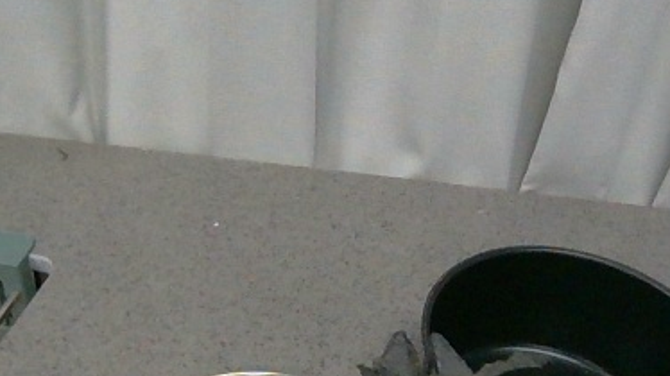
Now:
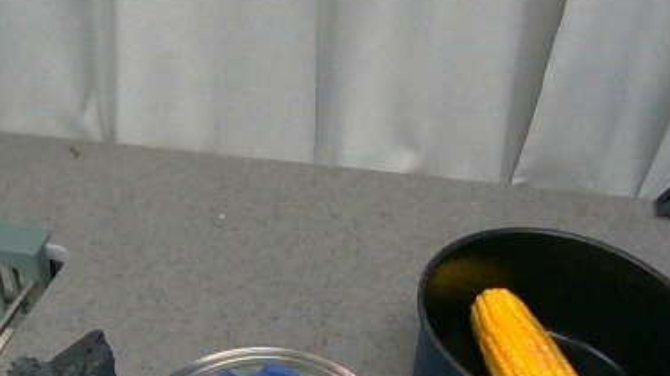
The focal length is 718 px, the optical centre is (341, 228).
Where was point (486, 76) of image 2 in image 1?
[495, 79]
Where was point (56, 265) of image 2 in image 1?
[41, 277]
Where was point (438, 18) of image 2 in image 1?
[445, 18]
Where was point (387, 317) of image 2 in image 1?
[389, 337]
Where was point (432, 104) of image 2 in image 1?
[438, 108]
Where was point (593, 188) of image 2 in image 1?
[606, 197]
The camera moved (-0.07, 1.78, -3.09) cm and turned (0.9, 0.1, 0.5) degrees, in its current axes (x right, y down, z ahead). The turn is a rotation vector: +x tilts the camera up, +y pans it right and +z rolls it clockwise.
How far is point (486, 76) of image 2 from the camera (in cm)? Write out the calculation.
Match in image 1: (495, 79)
Lens distortion: small
Without the rotation = (495, 79) rotated by (-0.9, -0.1, -0.5) degrees = (492, 89)
Parallax in y = 89 - 76 = 13 px
Pixels from centre = 89 - 228 = -139 px
Depth = (focal length * move down - pixels from centre * move ahead) / parallax = (718 * 1.78 - (-139) * (-3.09)) / 13 = (1278.04 - 429.51) / 13 = 848.53 / 13 = 65.3 cm
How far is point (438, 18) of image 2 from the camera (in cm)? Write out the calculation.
Match in image 1: (445, 18)
Lens distortion: small
Without the rotation = (445, 18) rotated by (-0.9, -0.1, -0.5) degrees = (441, 29)
Parallax in y = 29 - 18 = 11 px
Pixels from centre = 29 - 228 = -199 px
Depth = (focal length * move down - pixels from centre * move ahead) / parallax = (718 * 1.78 - (-199) * (-3.09)) / 11 = (1278.04 - 614.91) / 11 = 663.13 / 11 = 60.3 cm
